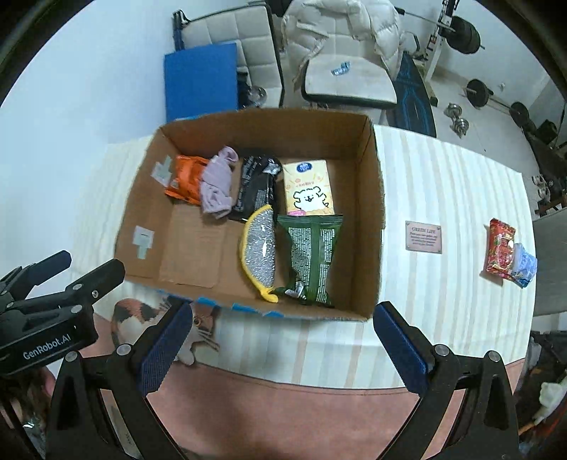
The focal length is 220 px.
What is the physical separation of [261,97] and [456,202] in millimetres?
826

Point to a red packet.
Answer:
(500, 250)

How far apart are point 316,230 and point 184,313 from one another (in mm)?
196

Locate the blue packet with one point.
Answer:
(525,264)

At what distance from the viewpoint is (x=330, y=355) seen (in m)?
0.29

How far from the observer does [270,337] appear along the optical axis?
0.999 feet

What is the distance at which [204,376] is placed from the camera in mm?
301

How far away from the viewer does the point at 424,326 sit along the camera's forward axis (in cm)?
27.4

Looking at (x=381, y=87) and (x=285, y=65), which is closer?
(x=381, y=87)

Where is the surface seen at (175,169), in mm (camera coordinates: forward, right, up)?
(358, -198, 132)

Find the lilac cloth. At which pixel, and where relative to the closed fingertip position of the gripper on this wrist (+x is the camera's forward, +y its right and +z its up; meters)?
(217, 188), offset (0.186, -0.099, 0.115)

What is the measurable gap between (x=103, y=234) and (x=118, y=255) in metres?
0.24

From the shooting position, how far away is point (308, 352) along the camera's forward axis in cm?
29.3

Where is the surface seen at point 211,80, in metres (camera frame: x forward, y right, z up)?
(0.623, -0.263, 0.595)

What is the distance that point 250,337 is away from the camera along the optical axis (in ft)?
1.01

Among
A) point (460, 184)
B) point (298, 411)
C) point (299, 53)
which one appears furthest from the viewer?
point (299, 53)

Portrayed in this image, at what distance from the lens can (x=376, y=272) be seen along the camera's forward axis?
0.663ft

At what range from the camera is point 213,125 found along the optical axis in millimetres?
293

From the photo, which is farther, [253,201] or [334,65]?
[334,65]

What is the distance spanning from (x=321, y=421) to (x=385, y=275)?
263 mm

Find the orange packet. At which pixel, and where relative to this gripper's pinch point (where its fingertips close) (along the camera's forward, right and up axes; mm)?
[187,180], offset (193, -155, 132)
